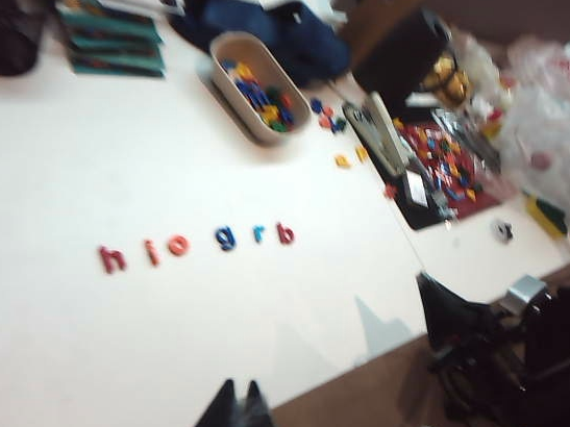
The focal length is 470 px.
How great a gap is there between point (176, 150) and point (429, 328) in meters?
0.394

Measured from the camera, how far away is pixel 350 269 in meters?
0.704

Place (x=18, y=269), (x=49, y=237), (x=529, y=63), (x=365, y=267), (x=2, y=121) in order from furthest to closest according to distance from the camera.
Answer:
(x=529, y=63)
(x=365, y=267)
(x=2, y=121)
(x=49, y=237)
(x=18, y=269)

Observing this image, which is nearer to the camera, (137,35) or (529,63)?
(137,35)

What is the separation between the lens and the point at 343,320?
2.121 feet

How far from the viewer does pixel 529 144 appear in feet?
3.528

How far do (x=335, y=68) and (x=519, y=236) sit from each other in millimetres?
554

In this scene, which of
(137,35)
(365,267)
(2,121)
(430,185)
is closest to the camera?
(2,121)

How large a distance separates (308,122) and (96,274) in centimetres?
39.9

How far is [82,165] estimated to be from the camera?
552 millimetres

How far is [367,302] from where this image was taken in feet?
2.250

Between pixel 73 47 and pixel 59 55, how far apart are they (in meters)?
0.021

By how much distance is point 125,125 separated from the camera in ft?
2.013

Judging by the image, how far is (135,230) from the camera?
0.545m

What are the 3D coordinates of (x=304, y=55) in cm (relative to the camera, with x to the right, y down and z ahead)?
(3.3, -26.7, 79.7)

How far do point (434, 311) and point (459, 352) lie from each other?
0.197 ft

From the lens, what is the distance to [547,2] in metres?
1.312

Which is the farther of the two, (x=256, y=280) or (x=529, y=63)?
(x=529, y=63)

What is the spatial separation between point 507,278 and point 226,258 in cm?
60.4

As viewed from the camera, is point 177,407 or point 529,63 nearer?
point 177,407

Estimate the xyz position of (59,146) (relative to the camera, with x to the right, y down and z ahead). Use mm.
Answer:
(-260, -78, 548)

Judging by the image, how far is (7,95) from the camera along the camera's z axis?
0.545 metres

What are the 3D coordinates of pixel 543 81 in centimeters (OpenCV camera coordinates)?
(71.7, -36.6, 131.5)
